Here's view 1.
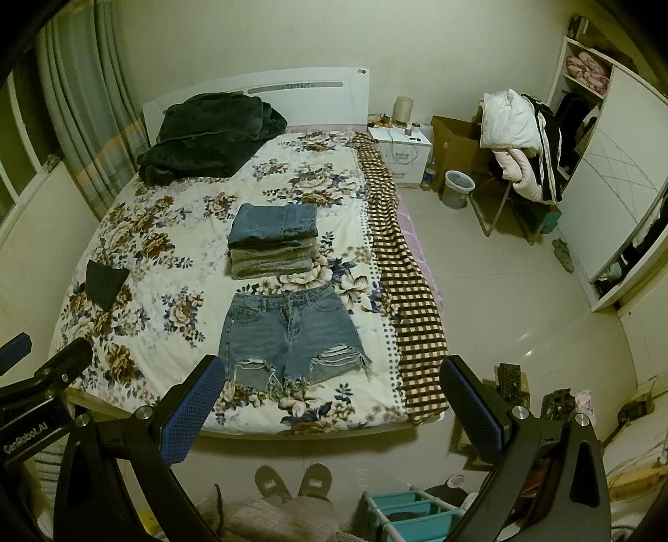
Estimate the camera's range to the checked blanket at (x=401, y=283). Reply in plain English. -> Looking through the camera, the checked blanket at (x=401, y=283) is about 885 millimeters away.
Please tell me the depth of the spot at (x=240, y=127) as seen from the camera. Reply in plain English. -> Looking through the camera, the spot at (x=240, y=127) is about 1358 millimeters away.
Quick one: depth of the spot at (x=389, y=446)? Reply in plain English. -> The depth of the spot at (x=389, y=446) is 988 millimeters.
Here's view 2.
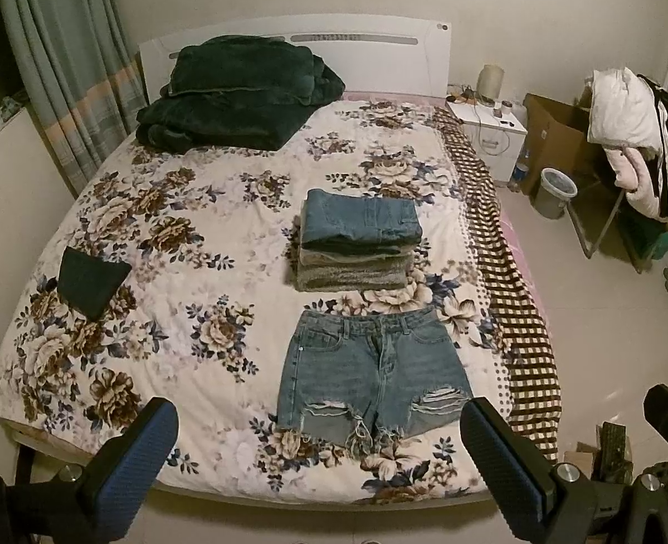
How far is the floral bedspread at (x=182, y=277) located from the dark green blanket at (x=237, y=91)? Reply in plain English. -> The dark green blanket at (x=237, y=91) lies at a distance from the floral bedspread at (x=182, y=277) of about 968 millimeters.
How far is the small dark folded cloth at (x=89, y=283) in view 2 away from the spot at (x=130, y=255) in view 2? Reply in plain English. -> From the small dark folded cloth at (x=89, y=283) in view 2 to the spot at (x=130, y=255) in view 2 it is 172 millimeters.
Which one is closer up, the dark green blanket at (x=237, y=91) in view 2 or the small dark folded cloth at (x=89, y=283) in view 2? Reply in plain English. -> Of the dark green blanket at (x=237, y=91) in view 2 and the small dark folded cloth at (x=89, y=283) in view 2, the shallower in depth is the small dark folded cloth.
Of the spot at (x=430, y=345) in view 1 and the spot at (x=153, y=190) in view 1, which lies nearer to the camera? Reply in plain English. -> Of the two, the spot at (x=430, y=345) in view 1 and the spot at (x=153, y=190) in view 1, the one nearest the camera is the spot at (x=430, y=345) in view 1.
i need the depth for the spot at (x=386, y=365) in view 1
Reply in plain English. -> Relative to the camera, the spot at (x=386, y=365) in view 1 sits at a depth of 732 millimeters.
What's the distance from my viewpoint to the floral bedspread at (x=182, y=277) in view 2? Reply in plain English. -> In camera coordinates, the floral bedspread at (x=182, y=277) in view 2 has a depth of 929 millimeters.
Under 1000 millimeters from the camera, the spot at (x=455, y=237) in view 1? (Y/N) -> N
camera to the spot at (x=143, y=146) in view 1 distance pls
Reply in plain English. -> Measured from the camera, the spot at (x=143, y=146) in view 1 is 1514 millimeters away.
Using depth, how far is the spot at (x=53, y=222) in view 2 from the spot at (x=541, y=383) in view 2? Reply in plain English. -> As the crow flies, the spot at (x=53, y=222) in view 2 to the spot at (x=541, y=383) in view 2 is 2093 millimeters.
